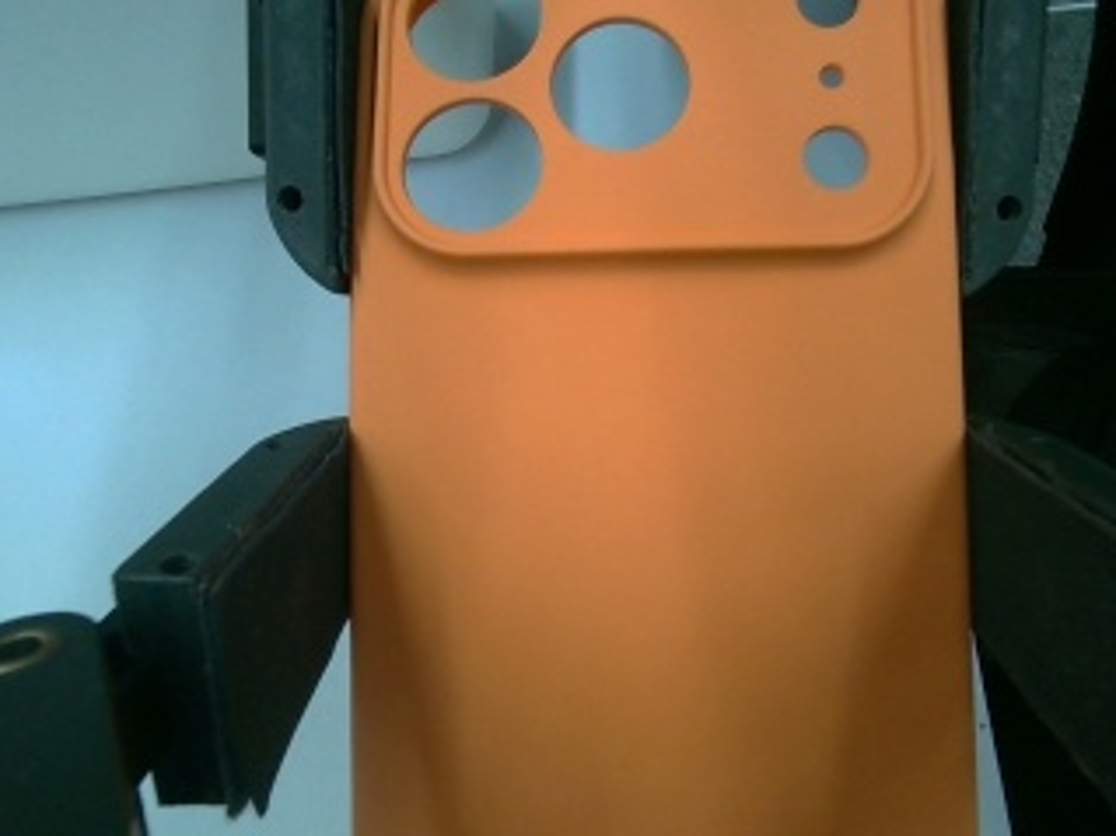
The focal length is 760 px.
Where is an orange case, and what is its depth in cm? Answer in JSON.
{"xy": [659, 512], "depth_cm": 8.4}
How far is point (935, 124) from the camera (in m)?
0.09
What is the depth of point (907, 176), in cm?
8.6
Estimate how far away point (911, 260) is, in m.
0.09
